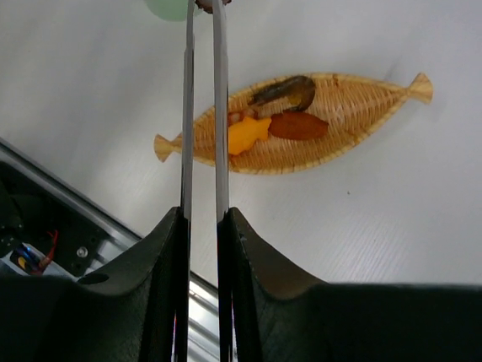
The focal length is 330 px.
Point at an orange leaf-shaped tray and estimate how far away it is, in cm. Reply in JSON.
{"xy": [356, 105], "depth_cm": 36.7}
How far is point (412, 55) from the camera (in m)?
0.375
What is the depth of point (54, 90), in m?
0.458
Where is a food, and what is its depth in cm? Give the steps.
Location: (243, 134)
Endpoints: (228, 143), (271, 120)
Size in the image = √((271 - 228)² + (143 - 120)²) = 49 px
Physical size ≈ 5.6 cm
Distance from the camera = focal length × physical size / size in the image = 330 × 5.6 / 49 = 37.7 cm
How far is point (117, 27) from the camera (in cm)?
44.6
